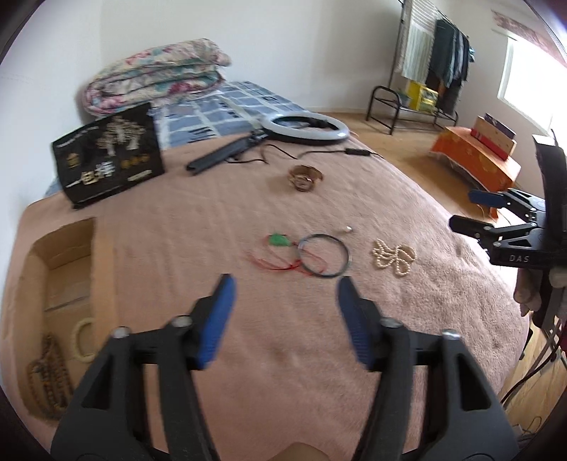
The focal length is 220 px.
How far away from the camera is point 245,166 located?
418mm

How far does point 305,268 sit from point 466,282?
26.9cm

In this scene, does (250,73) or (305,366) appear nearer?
(305,366)

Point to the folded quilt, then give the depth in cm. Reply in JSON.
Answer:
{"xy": [156, 74], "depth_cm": 69.0}

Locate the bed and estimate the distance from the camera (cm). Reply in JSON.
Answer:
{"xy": [283, 354], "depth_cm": 18.7}

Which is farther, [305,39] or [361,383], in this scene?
[305,39]

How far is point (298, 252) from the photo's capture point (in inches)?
10.92

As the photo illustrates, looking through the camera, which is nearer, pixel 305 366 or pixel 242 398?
pixel 242 398

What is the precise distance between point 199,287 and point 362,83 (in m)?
2.21

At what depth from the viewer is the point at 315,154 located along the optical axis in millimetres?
475

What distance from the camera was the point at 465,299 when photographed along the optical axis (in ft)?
0.76

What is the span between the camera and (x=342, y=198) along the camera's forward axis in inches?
14.34

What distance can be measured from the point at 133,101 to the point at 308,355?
1.12m

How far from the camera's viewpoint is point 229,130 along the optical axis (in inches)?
22.67

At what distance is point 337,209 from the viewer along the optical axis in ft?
1.13

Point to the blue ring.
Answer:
[323, 255]

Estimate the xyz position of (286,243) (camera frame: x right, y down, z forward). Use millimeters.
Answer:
(2, 25, 288)

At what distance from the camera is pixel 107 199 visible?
1.061ft

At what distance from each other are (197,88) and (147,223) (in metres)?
0.88

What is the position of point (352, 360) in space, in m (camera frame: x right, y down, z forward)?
(0.069, 0.139, 0.184)
